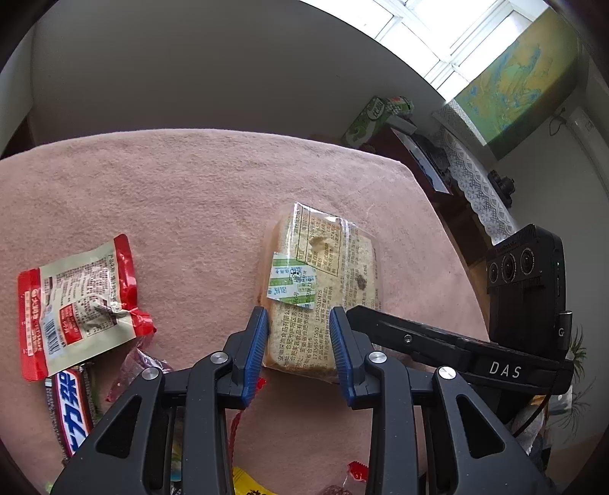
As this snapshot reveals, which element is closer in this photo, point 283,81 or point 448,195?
point 283,81

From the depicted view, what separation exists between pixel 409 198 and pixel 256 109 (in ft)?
1.779

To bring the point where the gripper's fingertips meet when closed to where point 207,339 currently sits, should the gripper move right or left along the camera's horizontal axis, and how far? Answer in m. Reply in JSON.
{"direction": "left", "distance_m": 0.059}

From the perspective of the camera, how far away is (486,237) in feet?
3.478

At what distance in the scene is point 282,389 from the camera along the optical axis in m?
0.137

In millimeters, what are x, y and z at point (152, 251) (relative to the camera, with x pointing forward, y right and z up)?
(141, -104, 1)

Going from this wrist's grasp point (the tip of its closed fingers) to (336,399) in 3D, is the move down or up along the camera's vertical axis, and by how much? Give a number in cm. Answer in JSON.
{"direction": "down", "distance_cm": 7.5}

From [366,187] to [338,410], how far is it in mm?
264

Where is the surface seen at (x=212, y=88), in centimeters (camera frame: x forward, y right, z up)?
(48.8, -23.8, 44.5)

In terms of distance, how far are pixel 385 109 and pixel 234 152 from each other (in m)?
0.691

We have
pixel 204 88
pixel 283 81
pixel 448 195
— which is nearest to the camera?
pixel 204 88

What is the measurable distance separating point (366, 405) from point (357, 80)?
33.12 inches

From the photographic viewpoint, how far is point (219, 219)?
17.8 centimetres

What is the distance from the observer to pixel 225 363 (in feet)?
0.246

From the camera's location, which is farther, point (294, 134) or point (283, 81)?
point (294, 134)

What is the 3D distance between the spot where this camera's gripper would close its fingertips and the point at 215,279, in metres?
0.066

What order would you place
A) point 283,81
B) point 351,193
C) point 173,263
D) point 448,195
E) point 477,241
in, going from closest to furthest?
point 173,263
point 351,193
point 283,81
point 448,195
point 477,241

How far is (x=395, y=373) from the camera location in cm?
6.7

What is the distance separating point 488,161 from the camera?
110.6 cm

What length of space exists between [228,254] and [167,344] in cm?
7.9

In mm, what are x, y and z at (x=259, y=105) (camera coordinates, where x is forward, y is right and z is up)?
(602, -124, 447)

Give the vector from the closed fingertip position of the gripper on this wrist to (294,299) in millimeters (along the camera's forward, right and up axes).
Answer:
(1, -3, 8)

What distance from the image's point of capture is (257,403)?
125mm

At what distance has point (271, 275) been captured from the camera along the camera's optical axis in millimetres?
131

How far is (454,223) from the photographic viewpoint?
1.173 meters

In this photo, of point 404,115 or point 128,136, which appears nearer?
point 128,136

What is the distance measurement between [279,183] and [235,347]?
0.582 ft
